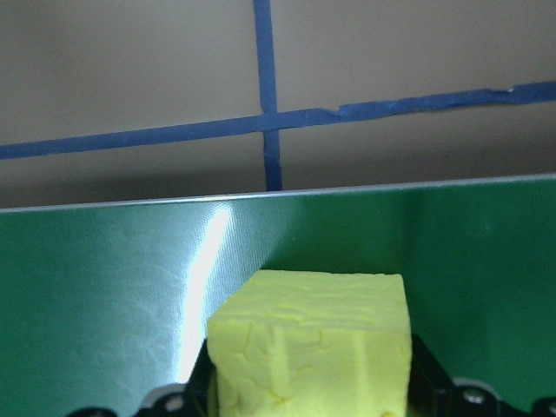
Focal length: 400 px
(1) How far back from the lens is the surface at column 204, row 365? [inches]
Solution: Close to 5.1 inches.
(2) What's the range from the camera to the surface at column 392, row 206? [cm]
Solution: 16.1 centimeters or so.
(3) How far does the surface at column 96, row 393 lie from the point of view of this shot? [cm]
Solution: About 20.4 centimeters.
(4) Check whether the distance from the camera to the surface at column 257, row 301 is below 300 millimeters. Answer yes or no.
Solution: Yes
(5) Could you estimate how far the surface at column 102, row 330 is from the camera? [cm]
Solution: I'd say 20.0 centimeters.
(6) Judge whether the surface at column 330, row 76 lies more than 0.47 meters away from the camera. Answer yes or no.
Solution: No
